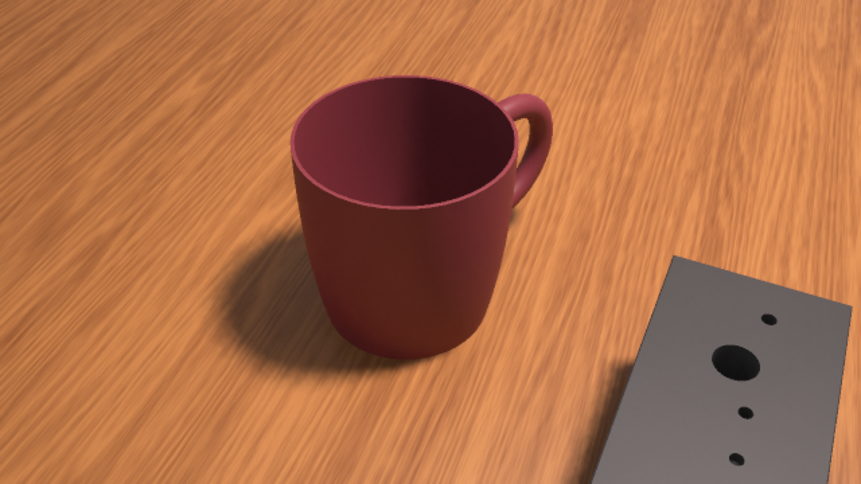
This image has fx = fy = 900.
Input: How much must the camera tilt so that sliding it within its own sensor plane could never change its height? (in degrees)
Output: 48
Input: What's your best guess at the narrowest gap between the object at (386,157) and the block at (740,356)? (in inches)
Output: 2.3
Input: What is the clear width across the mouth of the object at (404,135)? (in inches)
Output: 3.1
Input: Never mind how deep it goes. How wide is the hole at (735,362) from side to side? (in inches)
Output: 0.6
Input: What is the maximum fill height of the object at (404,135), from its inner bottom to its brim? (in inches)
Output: 3.1
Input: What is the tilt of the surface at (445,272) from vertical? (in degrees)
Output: 2
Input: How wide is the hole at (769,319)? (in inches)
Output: 0.2
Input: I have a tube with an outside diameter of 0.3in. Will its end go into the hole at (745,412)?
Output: nope
